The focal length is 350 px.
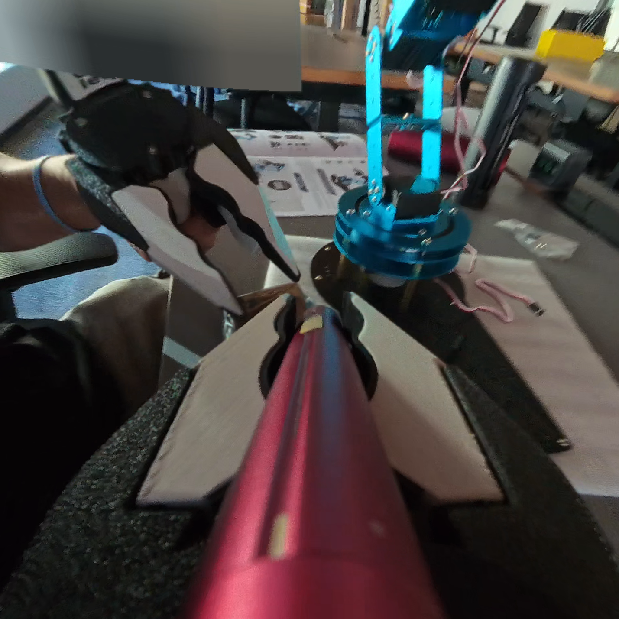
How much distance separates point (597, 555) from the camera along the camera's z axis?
5.1 cm

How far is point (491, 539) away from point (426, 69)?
35.6cm

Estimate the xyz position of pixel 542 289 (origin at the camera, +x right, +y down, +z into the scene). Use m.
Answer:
(0.261, -0.021, 0.382)

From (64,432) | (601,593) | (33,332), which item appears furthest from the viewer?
(33,332)

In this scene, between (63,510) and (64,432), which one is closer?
(63,510)

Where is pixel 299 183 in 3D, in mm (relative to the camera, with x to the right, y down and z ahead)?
(-15, -189, 549)

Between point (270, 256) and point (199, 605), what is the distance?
0.622ft

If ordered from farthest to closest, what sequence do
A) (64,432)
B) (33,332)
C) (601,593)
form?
(33,332) → (64,432) → (601,593)

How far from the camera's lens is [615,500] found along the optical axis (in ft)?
0.693

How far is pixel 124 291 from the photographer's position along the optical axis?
47.1cm

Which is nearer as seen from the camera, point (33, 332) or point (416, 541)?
point (416, 541)

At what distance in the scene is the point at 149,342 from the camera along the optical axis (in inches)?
16.19

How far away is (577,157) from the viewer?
1.940 ft

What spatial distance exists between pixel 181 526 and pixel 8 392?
1.059 ft

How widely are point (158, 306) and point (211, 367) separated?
395 millimetres

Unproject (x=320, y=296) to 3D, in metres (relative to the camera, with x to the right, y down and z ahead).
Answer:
(0.011, -0.011, 0.340)

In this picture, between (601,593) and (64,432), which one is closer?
(601,593)

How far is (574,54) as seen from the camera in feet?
6.417

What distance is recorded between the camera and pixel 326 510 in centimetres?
4.7

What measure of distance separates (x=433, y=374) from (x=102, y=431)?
33.3cm

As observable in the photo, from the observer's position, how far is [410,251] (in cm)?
27.5

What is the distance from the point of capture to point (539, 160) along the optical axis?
2.123ft

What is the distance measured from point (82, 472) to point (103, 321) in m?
0.414
